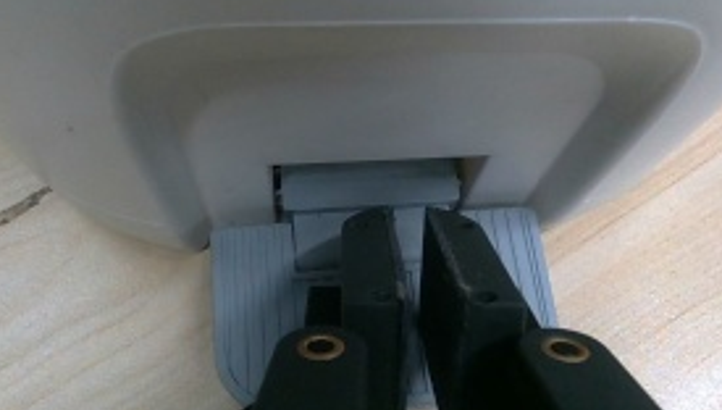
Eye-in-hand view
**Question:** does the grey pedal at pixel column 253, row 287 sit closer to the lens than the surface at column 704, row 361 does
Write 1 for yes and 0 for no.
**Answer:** 1

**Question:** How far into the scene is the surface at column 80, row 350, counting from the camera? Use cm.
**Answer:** 11.7

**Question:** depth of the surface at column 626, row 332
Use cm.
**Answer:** 12.7

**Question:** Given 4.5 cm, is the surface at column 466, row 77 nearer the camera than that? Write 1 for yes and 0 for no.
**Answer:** 0

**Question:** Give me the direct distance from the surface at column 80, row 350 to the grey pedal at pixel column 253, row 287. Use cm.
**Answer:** 4.6

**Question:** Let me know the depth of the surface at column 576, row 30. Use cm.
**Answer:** 6.5

